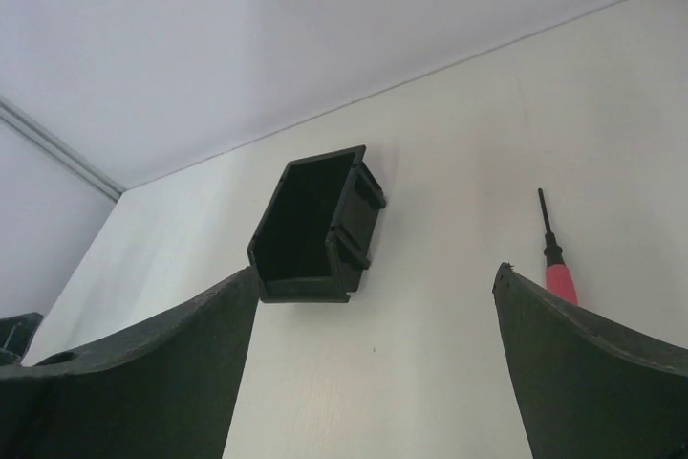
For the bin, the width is 0.134 metres.
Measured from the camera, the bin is 0.447 metres away.
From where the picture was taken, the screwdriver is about 0.339 metres away.
